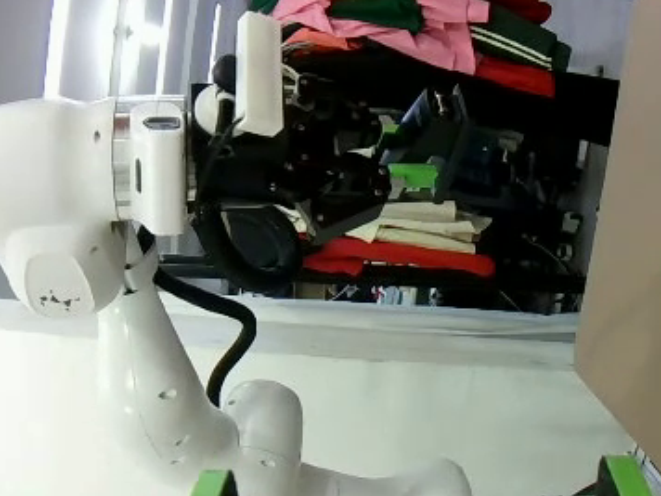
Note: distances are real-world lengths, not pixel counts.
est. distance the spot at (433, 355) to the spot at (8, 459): 4.5ft
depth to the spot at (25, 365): 5.9ft
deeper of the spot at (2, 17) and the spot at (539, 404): the spot at (2, 17)
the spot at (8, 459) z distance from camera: 6.0ft
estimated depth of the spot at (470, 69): 5.9ft
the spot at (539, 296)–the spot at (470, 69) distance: 4.7ft
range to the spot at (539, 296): 9.6ft
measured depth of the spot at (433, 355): 6.5ft
